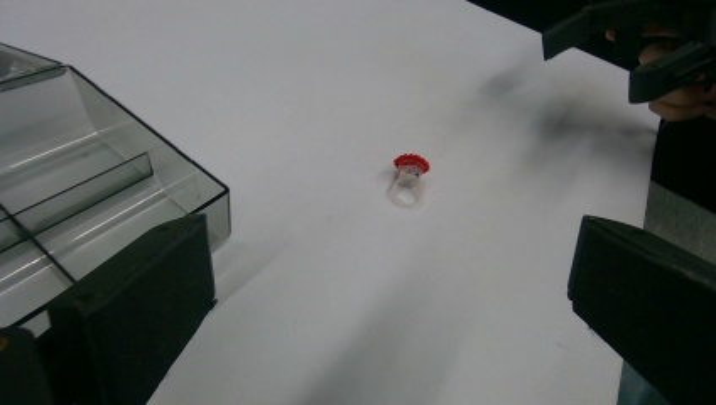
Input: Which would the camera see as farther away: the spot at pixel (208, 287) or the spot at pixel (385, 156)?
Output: The spot at pixel (385, 156).
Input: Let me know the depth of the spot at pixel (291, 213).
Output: About 0.216 metres.
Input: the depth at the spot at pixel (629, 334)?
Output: About 0.070 metres.
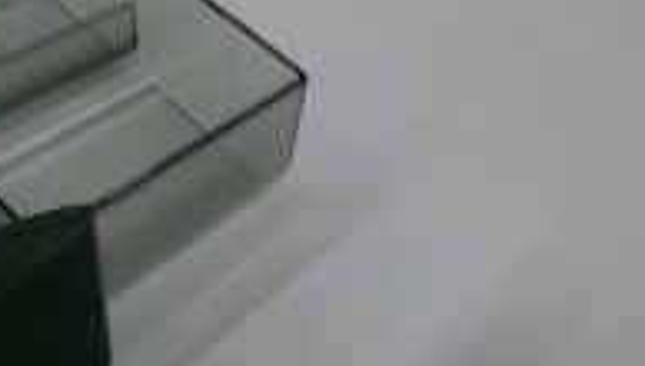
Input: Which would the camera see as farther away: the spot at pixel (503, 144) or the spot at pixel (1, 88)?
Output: The spot at pixel (503, 144).
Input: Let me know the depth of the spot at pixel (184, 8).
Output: About 0.181 metres.
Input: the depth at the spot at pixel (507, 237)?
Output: About 0.202 metres.
